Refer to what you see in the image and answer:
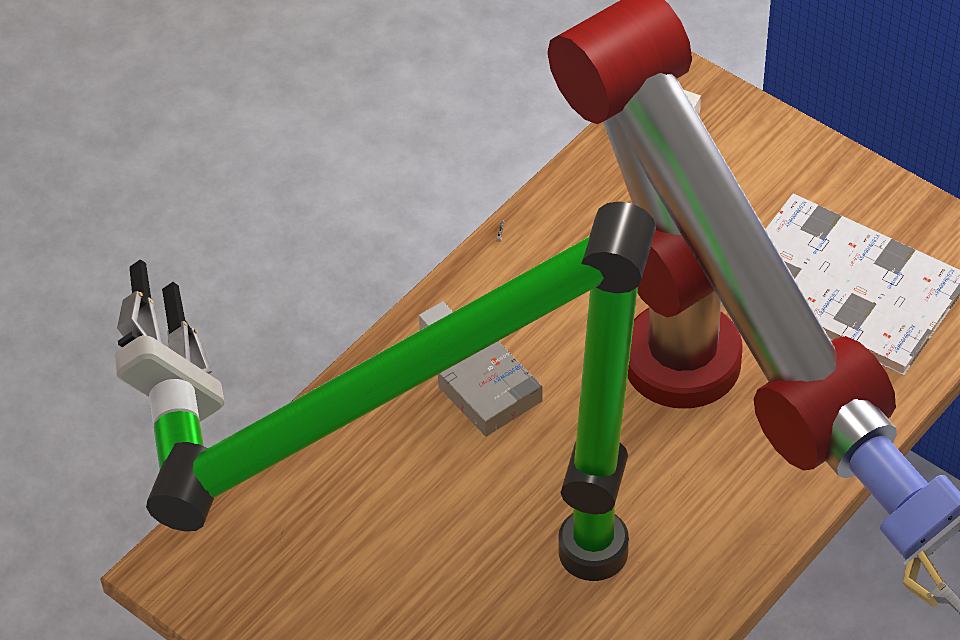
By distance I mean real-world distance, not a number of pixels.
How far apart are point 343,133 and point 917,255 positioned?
148.1cm

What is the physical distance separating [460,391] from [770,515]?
351mm

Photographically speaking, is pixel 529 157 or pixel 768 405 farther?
pixel 529 157

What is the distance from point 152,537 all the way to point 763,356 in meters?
0.654

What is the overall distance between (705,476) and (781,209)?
0.368 meters

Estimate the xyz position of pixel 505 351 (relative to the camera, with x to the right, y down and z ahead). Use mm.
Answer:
(27, 34, 2669)

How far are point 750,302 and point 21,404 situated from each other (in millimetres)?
1578

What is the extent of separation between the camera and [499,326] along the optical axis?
2149 mm

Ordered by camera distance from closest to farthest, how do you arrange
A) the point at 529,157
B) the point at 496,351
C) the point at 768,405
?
the point at 768,405 < the point at 496,351 < the point at 529,157

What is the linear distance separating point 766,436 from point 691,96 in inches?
20.54

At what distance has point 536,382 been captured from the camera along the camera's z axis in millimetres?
2642

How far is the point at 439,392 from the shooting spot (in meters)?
2.673

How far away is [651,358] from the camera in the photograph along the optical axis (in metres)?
2.650

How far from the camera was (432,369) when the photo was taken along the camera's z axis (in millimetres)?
2161

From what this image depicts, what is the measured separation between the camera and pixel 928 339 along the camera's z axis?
8.854ft

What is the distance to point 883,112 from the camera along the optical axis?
3170 millimetres

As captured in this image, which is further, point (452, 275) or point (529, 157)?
point (529, 157)

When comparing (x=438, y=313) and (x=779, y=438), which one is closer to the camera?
(x=779, y=438)

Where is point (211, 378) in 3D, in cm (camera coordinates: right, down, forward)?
(-24.8, 5.4, 230.3)

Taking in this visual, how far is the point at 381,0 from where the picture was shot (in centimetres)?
422.4

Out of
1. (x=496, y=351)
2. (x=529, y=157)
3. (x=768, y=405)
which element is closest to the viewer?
(x=768, y=405)

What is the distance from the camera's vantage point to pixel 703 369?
2.639 meters

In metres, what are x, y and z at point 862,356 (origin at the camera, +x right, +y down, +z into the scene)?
(0.382, 0.036, 2.488)
